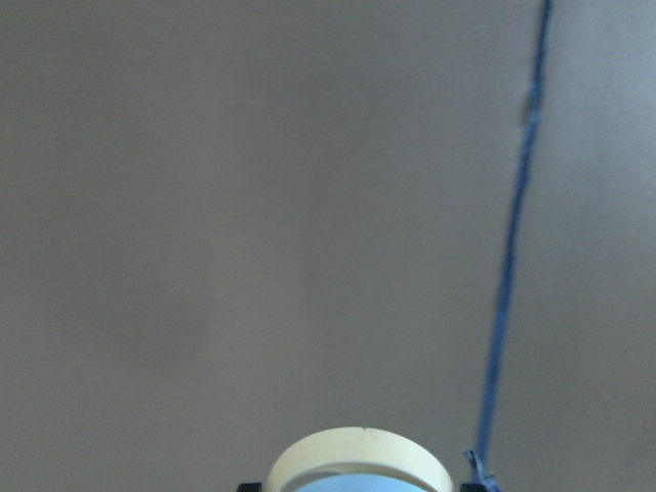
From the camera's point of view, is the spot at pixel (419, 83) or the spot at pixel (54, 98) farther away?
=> That would be the spot at pixel (419, 83).
